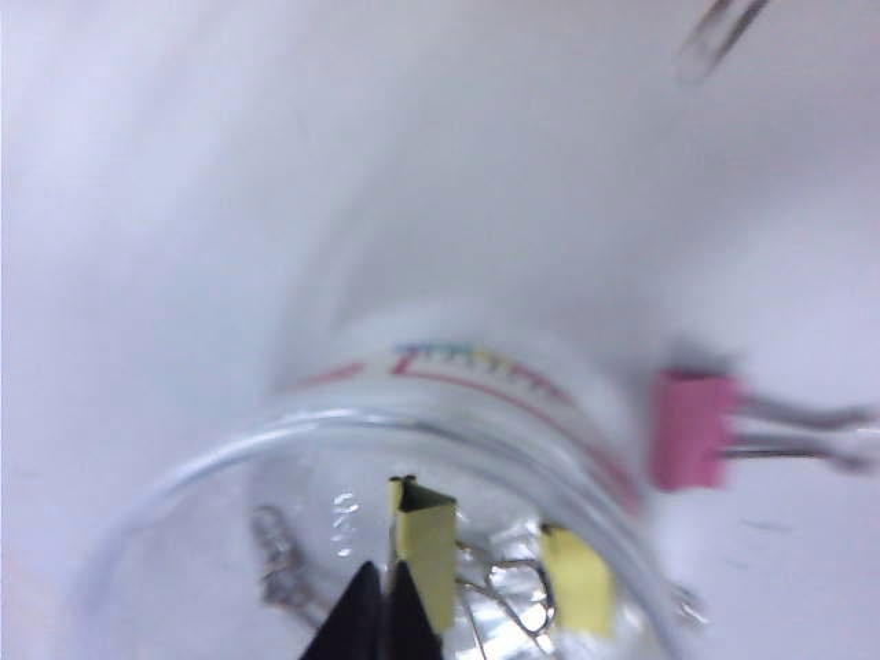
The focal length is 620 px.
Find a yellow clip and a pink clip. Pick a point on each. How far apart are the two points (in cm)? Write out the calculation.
Yellow clip: at (422, 528), depth ≈ 11.7 cm
Pink clip: at (695, 404), depth ≈ 13.6 cm
Gap across the image ≈ 6.2 cm
Depth gap = 13.6 - 11.7 = 1.9 cm
Straight-line distance = sqrt(gap across the image^2 + depth gap^2) = sqrt(6.2^2 + 1.9^2) = 6.5 cm
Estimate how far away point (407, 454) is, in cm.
15.5
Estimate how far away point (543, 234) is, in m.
0.141
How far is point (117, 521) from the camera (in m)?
0.173
